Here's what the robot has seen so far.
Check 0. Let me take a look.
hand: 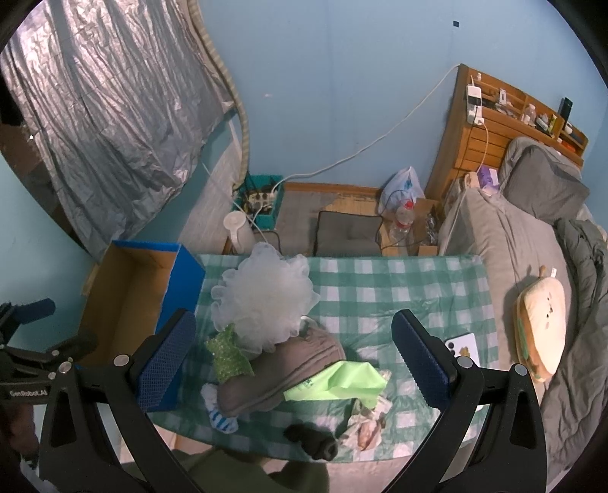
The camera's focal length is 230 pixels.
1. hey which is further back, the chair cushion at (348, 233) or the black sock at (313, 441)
The chair cushion
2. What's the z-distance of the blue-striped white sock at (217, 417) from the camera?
27.5 centimeters
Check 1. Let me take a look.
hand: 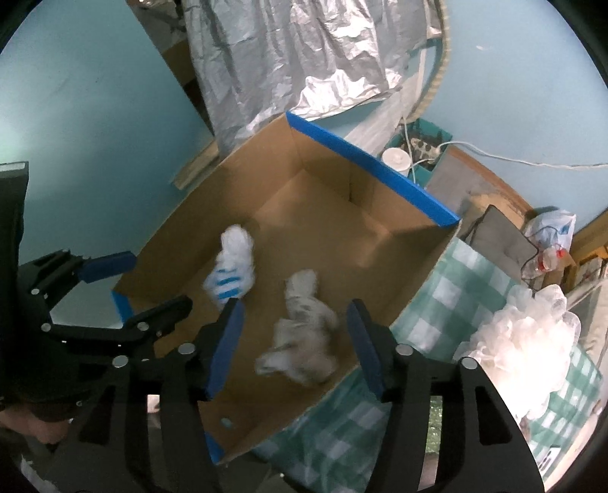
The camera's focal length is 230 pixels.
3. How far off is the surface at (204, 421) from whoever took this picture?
16.9 centimeters
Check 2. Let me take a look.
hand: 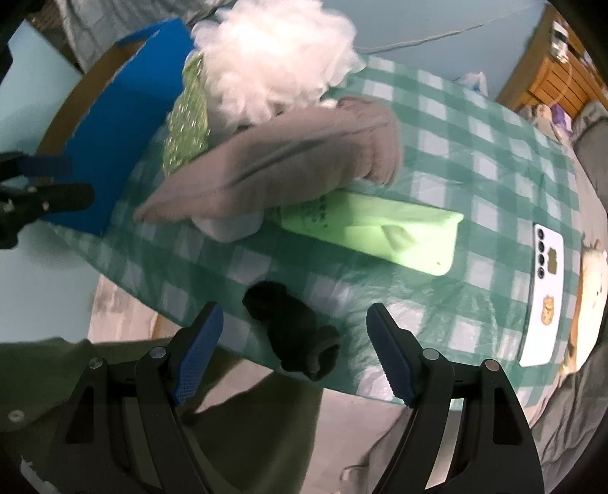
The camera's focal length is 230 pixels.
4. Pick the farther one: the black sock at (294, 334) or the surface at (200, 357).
The black sock at (294, 334)
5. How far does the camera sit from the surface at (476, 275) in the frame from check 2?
16.8 centimeters
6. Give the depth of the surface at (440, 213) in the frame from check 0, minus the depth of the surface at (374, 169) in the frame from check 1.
87.2 centimeters
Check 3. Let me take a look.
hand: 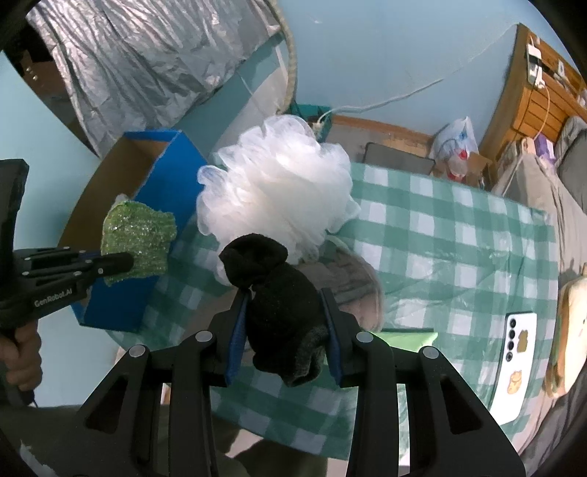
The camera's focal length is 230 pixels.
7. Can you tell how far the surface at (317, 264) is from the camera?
21.4 centimeters
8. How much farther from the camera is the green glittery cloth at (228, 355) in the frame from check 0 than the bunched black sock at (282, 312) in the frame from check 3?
21.4 centimeters
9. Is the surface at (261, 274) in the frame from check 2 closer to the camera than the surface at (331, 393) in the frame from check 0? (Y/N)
Y
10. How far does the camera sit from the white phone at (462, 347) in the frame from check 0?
31.8 centimeters
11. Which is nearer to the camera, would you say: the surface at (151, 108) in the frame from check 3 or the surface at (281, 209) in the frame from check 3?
The surface at (281, 209) in the frame from check 3
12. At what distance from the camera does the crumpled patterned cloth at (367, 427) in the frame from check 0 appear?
26.0 centimeters
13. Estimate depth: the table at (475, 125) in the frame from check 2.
19.1 centimeters
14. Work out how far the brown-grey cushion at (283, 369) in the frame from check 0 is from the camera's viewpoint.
30.4 centimeters
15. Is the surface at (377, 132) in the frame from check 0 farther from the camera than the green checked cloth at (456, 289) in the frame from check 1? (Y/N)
Y
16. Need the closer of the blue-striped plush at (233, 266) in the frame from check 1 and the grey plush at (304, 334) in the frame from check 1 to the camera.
The grey plush
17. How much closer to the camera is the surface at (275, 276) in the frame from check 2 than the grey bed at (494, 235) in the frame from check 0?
50.1 centimeters
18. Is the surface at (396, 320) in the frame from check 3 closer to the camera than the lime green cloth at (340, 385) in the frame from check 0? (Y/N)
Y
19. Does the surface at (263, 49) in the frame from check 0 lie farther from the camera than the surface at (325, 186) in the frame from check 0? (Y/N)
N
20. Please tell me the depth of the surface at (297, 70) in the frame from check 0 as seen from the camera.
87.8 centimeters
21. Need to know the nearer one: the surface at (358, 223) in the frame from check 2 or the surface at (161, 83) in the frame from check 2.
The surface at (358, 223) in the frame from check 2
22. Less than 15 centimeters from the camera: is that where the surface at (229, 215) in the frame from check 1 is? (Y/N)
N
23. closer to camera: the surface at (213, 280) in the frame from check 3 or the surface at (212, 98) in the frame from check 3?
The surface at (213, 280) in the frame from check 3
